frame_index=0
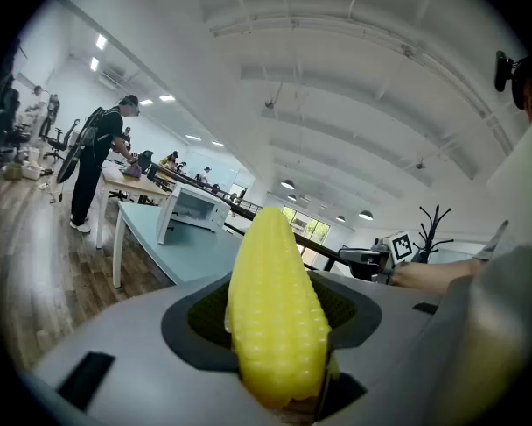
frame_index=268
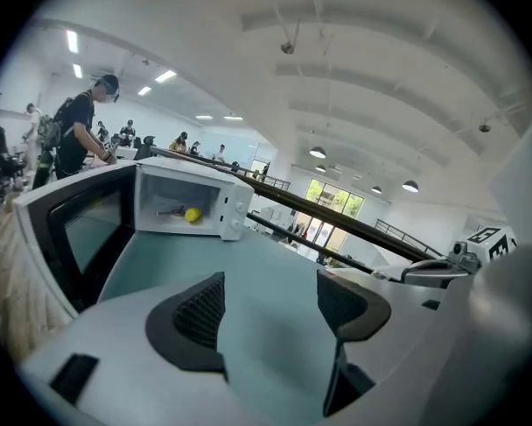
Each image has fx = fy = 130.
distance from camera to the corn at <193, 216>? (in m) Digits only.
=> 0.50
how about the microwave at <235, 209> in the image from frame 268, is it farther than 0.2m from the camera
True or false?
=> True.
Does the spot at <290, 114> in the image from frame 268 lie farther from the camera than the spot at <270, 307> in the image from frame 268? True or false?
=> True.
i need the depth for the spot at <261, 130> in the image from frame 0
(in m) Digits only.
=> 4.07
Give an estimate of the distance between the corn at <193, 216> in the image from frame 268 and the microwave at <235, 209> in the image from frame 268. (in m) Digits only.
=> 0.18
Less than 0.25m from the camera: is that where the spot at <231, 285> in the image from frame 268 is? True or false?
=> False.
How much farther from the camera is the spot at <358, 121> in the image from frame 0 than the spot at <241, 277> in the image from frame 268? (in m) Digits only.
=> 1.83
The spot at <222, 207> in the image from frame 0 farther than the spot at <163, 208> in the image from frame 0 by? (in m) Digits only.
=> 0.52
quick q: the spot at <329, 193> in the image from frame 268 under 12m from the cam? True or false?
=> True.
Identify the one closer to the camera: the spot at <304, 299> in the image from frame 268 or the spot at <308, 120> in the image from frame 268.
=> spot at <304, 299> in the image from frame 268
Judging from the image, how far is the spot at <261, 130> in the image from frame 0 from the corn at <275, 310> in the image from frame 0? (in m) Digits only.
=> 4.93
